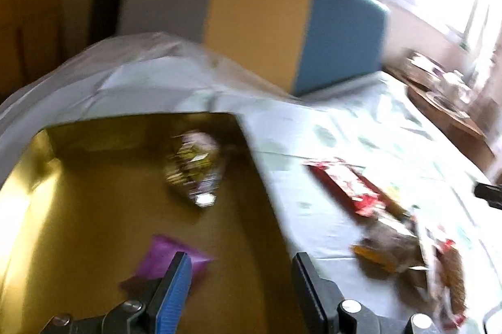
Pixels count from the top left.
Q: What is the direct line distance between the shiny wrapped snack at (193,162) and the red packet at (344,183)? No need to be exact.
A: 199 mm
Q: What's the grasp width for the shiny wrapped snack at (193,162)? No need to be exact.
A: 61 mm
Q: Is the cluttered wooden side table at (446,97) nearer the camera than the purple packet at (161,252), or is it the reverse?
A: the purple packet
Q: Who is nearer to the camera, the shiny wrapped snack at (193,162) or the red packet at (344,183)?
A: the shiny wrapped snack
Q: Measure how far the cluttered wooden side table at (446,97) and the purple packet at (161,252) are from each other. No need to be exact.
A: 1349 mm
